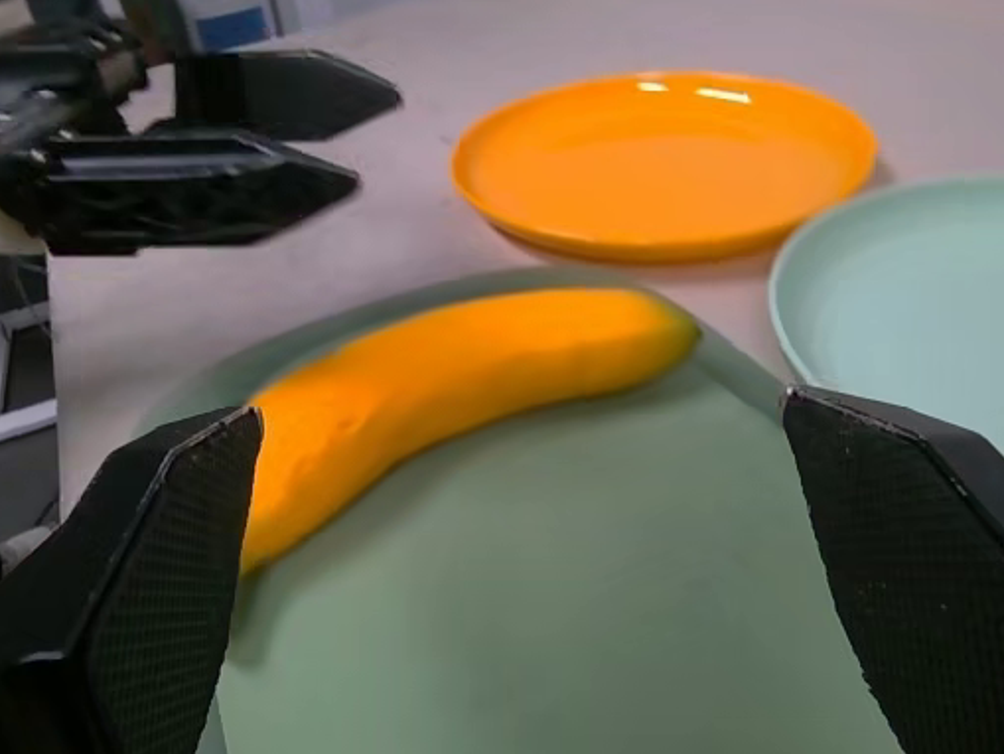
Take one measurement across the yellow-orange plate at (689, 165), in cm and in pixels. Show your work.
True size ≈ 19.0 cm
Opposite edges: (454, 177), (874, 156)
Apparent size = sqrt((874 - 454)^2 + (177 - 156)^2) = 421 px
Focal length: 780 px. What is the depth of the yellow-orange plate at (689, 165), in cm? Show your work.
Distance = focal length * true size / apparent size = 780 * 19.0 / 421 = 35.2 cm
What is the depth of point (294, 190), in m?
0.194
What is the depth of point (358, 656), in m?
0.199
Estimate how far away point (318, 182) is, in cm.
19.3
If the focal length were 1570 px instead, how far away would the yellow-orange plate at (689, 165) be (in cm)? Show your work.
Distance = focal length * true size / apparent size = 1570 * 19.0 / 421 = 70.9 cm
